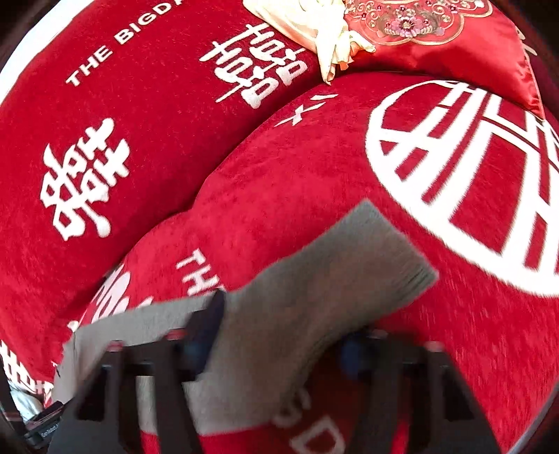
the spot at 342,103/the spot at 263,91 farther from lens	the spot at 263,91
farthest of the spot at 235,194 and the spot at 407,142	the spot at 235,194
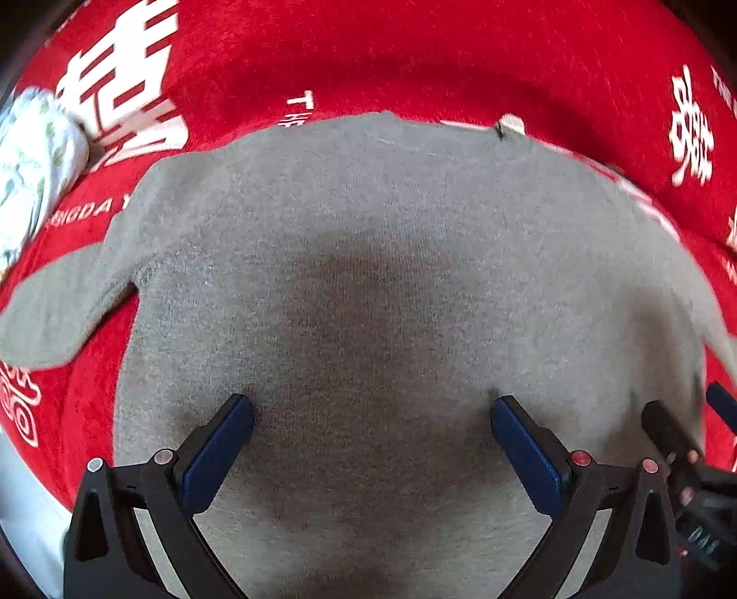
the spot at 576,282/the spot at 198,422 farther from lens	the spot at 576,282
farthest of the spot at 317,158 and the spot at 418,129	the spot at 418,129
